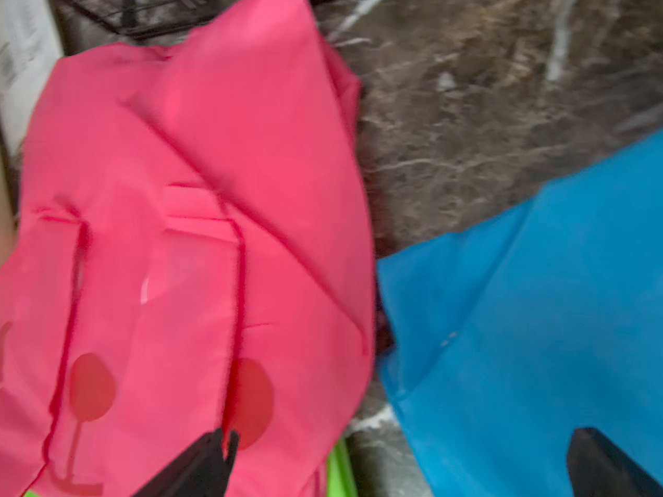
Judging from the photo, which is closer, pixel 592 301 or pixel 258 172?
pixel 592 301

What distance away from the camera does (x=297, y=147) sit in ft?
0.533

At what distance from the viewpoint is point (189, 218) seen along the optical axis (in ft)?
0.594

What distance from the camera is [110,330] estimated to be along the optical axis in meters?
0.200

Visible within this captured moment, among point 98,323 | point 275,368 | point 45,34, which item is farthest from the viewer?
point 45,34

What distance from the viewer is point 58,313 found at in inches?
8.57

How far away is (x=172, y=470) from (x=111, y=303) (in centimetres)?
14.2

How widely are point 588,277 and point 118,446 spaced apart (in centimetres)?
21.1

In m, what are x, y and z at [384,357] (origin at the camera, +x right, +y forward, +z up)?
(0.024, 0.148, -0.044)

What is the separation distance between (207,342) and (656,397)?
0.568ft

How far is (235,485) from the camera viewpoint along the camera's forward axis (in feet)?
0.504

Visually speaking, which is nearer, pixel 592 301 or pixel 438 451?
pixel 592 301

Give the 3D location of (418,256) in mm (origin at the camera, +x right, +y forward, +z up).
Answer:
(36, 137, -3)

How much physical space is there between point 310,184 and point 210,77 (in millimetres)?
77

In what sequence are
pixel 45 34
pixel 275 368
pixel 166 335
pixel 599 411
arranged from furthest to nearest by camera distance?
pixel 45 34, pixel 166 335, pixel 275 368, pixel 599 411

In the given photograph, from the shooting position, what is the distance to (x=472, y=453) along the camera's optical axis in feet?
0.403

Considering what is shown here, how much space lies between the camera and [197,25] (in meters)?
0.232

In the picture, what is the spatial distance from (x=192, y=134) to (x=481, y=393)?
173 millimetres

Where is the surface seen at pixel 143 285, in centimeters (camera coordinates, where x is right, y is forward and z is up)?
(-9.0, 19.2, -1.7)

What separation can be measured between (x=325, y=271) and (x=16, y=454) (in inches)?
7.79

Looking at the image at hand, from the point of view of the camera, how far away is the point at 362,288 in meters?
0.144

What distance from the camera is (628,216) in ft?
0.330

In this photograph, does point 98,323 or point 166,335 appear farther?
point 98,323
